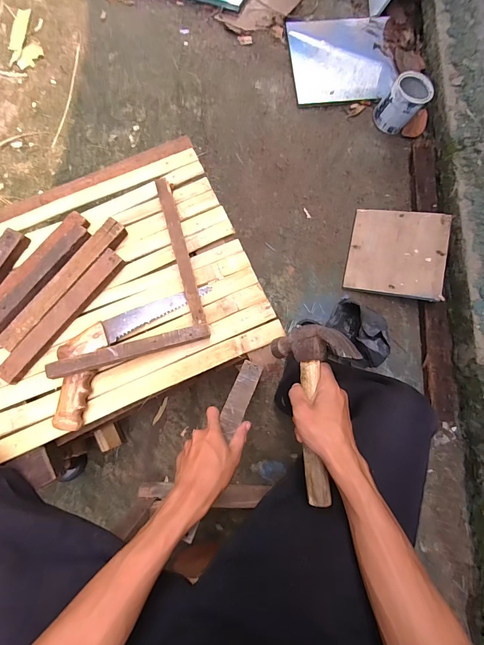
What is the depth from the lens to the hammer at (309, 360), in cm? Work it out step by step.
Opposite edges: (289, 331), (331, 504)
Physical size across the line of sight ≈ 21.8 cm
Size in the image = √((331 - 289)² + (504 - 331)²) = 178 px
Focal length ≈ 330 px
Distance from the camera = focal length · physical size / size in the image = 330 · 21.8 / 178 = 40.4 cm
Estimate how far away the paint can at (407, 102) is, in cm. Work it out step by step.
Opposite edges: (426, 76), (376, 127)
Physical size across the line of sight ≈ 21.9 cm
Size in the image = √((426 - 376)² + (127 - 76)²) = 71 px
Distance from the camera = focal length · physical size / size in the image = 330 · 21.9 / 71 = 101.8 cm
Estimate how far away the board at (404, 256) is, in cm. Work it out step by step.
Opposite edges: (349, 248), (446, 258)
Physical size across the line of sight ≈ 27.5 cm
Size in the image = √((446 - 349)² + (258 - 248)²) = 98 px
Distance from the camera = focal length · physical size / size in the image = 330 · 27.5 / 98 = 92.6 cm
